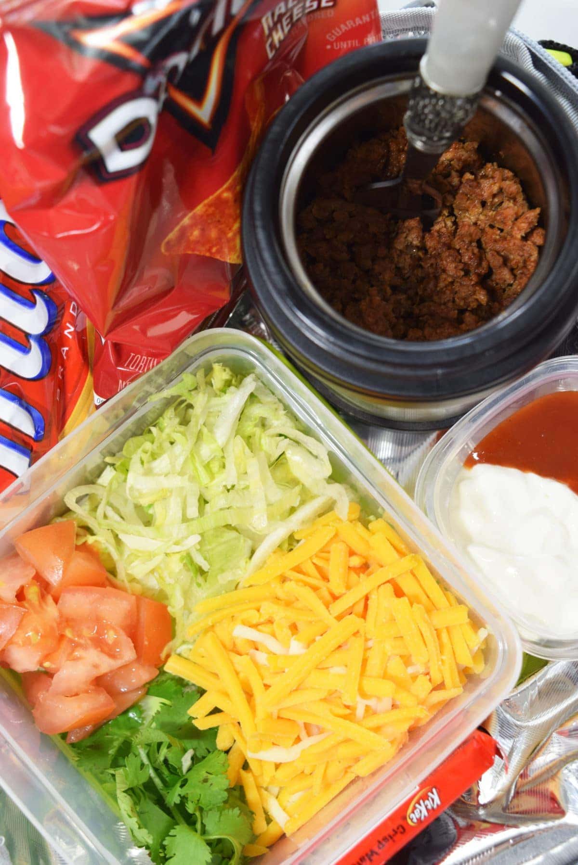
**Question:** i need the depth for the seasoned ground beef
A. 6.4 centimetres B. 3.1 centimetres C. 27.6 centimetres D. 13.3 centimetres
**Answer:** C

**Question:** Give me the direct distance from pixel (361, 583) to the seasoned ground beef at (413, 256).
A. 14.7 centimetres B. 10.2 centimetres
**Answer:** B

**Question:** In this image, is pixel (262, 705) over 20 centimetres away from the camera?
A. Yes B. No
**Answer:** A

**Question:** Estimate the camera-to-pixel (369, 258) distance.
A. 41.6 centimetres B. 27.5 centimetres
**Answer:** B

